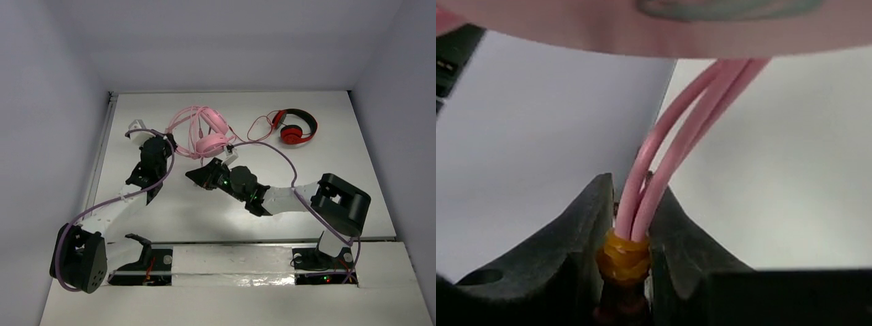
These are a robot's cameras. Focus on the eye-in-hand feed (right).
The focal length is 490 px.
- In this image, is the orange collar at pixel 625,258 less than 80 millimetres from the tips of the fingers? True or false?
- true
